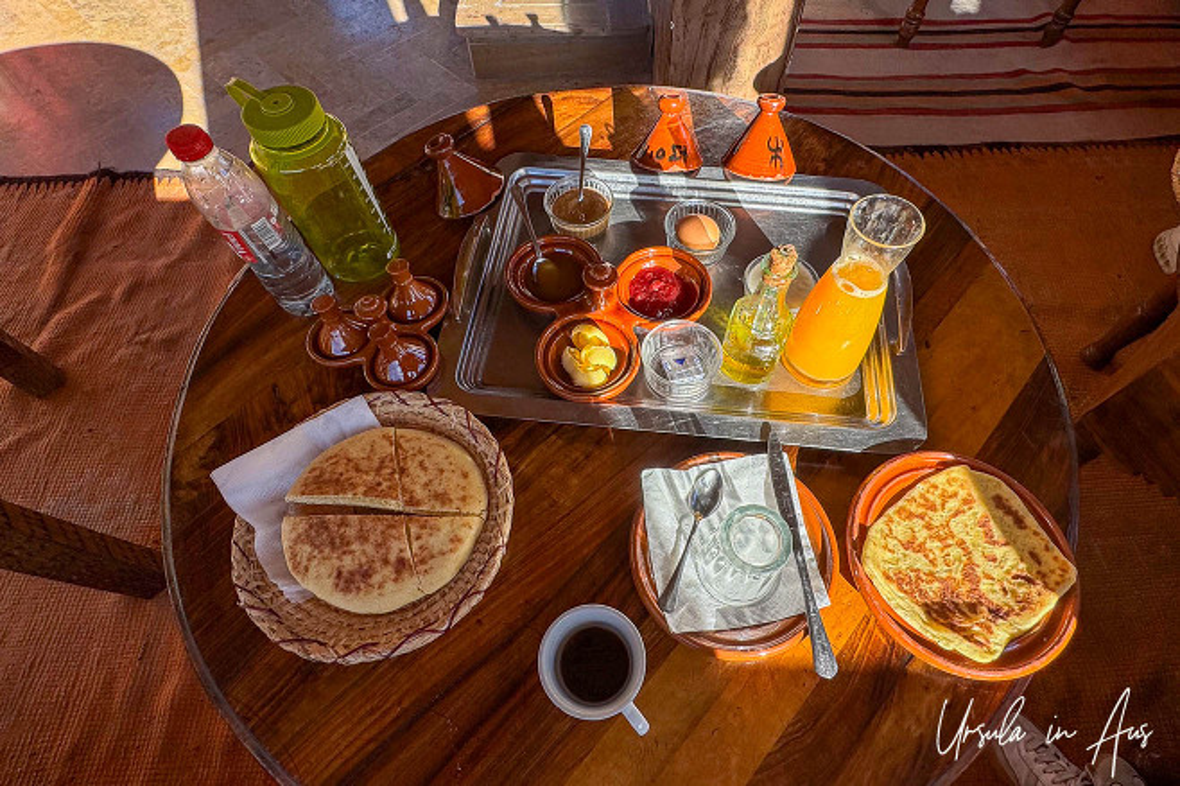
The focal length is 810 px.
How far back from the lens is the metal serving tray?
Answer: 72.6 centimetres
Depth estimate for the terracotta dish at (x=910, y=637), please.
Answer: 60.0 centimetres
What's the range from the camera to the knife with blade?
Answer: 60.5 centimetres
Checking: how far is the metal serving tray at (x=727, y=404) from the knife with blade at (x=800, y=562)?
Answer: 17.2 centimetres
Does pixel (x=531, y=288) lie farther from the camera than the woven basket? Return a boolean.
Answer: true
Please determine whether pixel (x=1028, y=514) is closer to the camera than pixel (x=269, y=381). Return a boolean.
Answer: true
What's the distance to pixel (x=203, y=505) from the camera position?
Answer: 67.9 centimetres
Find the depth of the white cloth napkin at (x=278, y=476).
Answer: 66.4 centimetres
